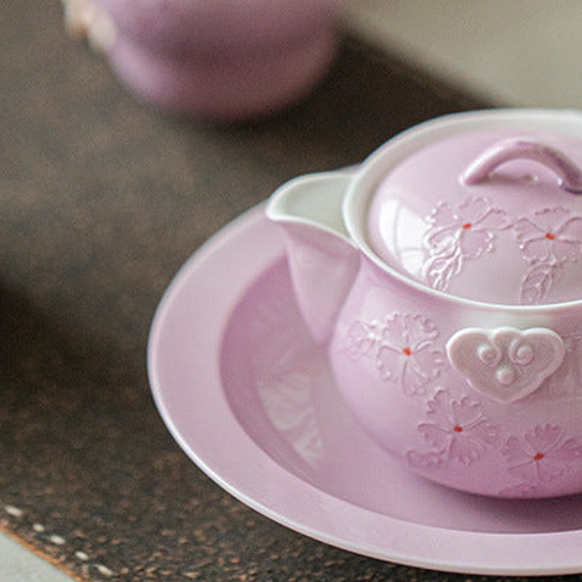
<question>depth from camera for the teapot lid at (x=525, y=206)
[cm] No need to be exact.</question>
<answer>50</answer>
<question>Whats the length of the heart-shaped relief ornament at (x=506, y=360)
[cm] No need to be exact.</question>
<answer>2</answer>
